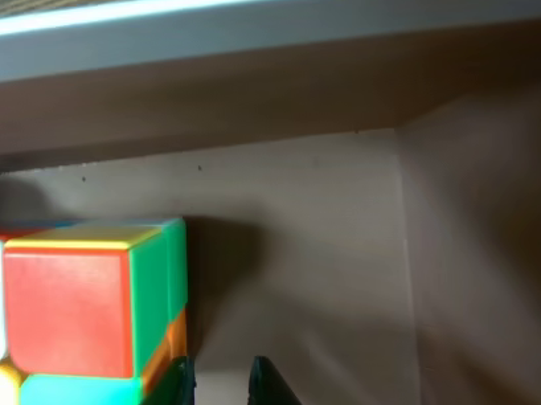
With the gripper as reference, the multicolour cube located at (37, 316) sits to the left.
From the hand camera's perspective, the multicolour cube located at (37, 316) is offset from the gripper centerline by 2.4 cm up.
